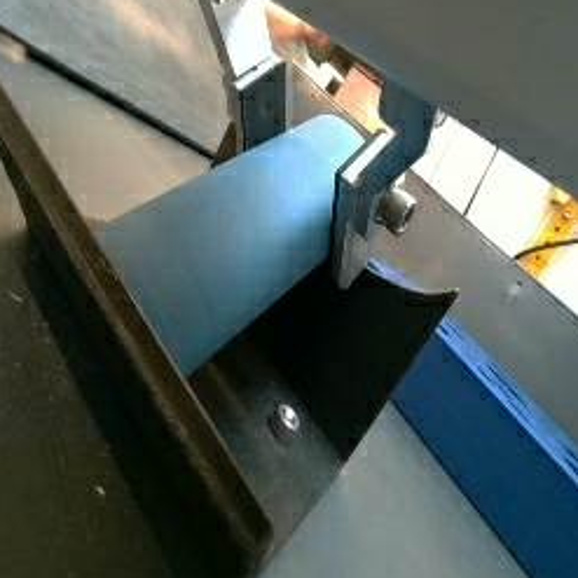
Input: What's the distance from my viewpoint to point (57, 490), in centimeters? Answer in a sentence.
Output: From where the picture was taken, point (57, 490) is about 7.7 centimeters away.
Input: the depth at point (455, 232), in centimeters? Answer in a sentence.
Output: Point (455, 232) lies at roughly 53.9 centimeters from the camera.
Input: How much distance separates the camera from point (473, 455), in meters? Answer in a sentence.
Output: Point (473, 455) is at a depth of 0.235 meters.
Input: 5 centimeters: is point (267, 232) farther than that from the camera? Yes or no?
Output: yes
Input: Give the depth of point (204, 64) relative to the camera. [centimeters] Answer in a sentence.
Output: Seen from the camera, point (204, 64) lies at a depth of 41.7 centimeters.
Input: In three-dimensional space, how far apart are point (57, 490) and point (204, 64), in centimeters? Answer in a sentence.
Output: Point (57, 490) and point (204, 64) are 41.1 centimeters apart.
